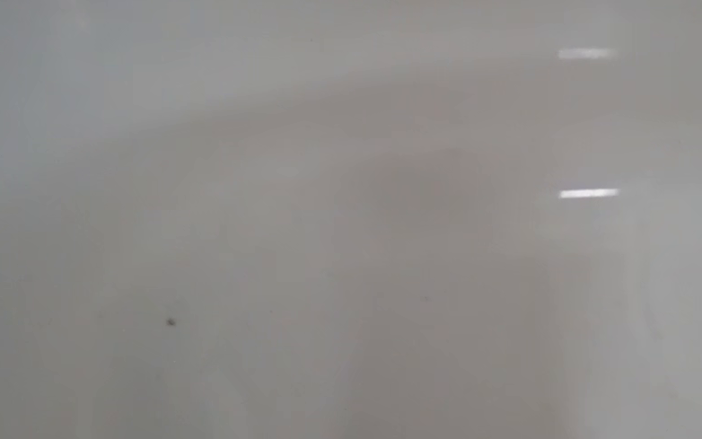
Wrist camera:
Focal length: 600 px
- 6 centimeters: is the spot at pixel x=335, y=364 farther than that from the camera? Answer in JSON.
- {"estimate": true}
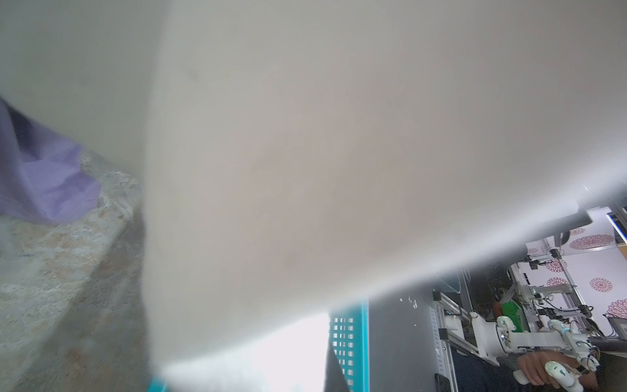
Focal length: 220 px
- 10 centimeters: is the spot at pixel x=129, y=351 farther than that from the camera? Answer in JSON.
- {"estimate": true}
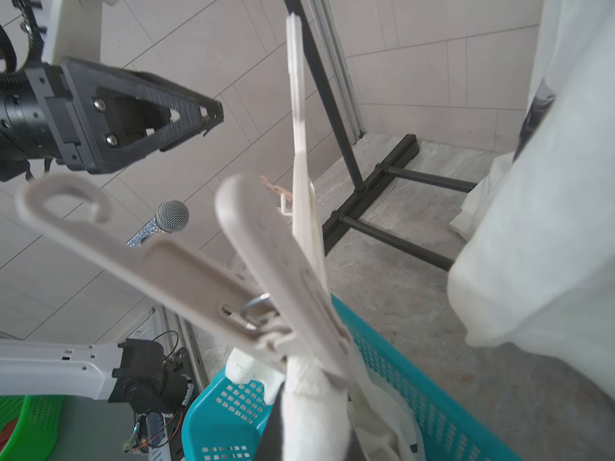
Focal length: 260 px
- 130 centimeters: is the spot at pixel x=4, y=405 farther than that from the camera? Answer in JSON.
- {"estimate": false}
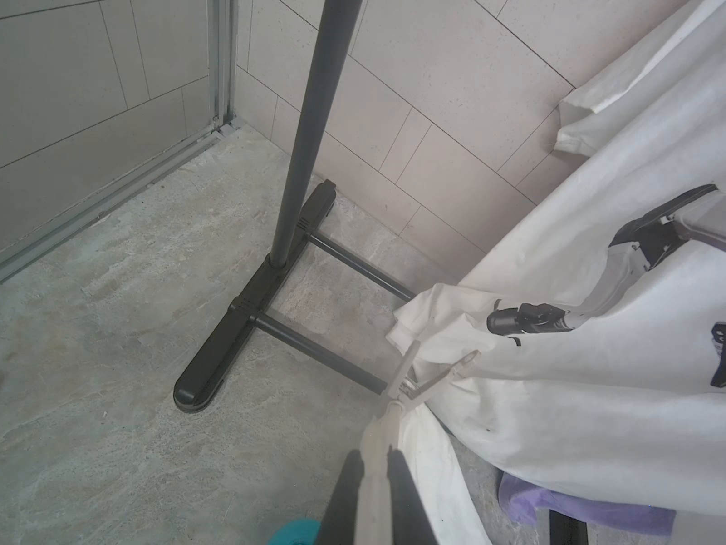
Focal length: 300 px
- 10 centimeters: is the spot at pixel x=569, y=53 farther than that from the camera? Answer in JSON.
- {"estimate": true}
